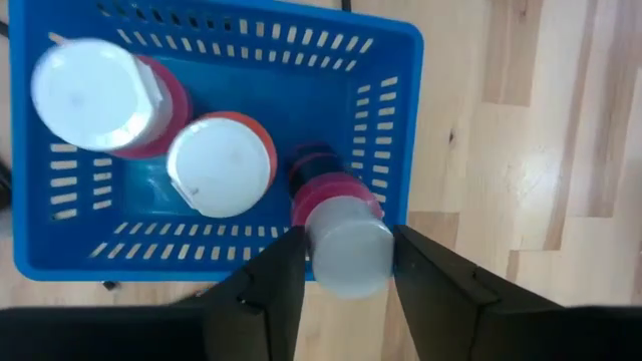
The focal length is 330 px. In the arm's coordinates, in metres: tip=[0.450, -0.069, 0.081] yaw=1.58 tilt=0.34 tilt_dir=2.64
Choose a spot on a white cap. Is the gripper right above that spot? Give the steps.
White cap: at (101, 96)
Where the gripper would land: (352, 240)
Gap right in the picture ≈ -0.068 m
Gap up in the picture ≈ 0.042 m
Picture right, in the arm's axes = (cos(yaw), sin(yaw)) = (cos(1.58), sin(1.58)) = (-0.009, 1.000)
Picture up, in the arm's axes = (-sin(yaw), cos(yaw)) = (-1.000, -0.009)
Move = gap right * picture right + gap up * picture up = -0.068 * (-0.009, 1.000) + 0.042 * (-1.000, -0.009) = (-0.041, -0.068) m
New position = tip + move = (0.450, -0.069) + (-0.041, -0.068) = (0.409, -0.137) m
Length of the move = sqrt((-0.041)^2 + (-0.068)^2) = 0.079 m
Lined up (within 0.02 m)? 0.079 >= 0.02, so no
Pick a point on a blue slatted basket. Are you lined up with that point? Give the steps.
Blue slatted basket: at (311, 68)
Where the gripper would land: (352, 240)
Gap right in the picture ≈ -0.004 m
Gap up in the picture ≈ 0.079 m
Picture right, in the arm's axes = (cos(yaw), sin(yaw)) = (cos(1.58), sin(1.58)) = (-0.009, 1.000)
Picture up, in the arm's axes = (-sin(yaw), cos(yaw)) = (-1.000, -0.009)
Move = gap right * picture right + gap up * picture up = -0.004 * (-0.009, 1.000) + 0.079 * (-1.000, -0.009) = (-0.079, -0.005) m
New position = tip + move = (0.450, -0.069) + (-0.079, -0.005) = (0.371, -0.074) m
Length of the move = sqrt((-0.079)^2 + (-0.005)^2) = 0.079 m
Lined up (within 0.02 m)? 0.079 >= 0.02, so no
